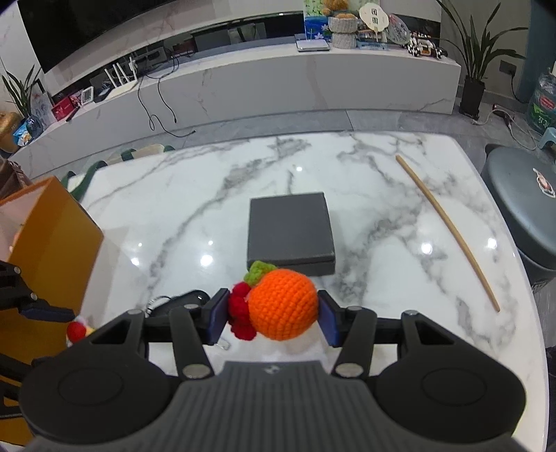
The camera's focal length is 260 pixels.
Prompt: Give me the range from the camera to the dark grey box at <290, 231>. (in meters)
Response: Its depth is about 0.223 meters.

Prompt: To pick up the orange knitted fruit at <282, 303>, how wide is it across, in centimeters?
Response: About 3.4 centimeters, judging by the image.

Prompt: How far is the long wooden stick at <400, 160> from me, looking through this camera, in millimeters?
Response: 301 millimeters, roughly.

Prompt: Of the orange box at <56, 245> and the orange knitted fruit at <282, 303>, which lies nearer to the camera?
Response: The orange knitted fruit is in front.

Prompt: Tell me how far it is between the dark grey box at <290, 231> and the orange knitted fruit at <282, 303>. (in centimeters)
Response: Just about 11.1 centimeters.

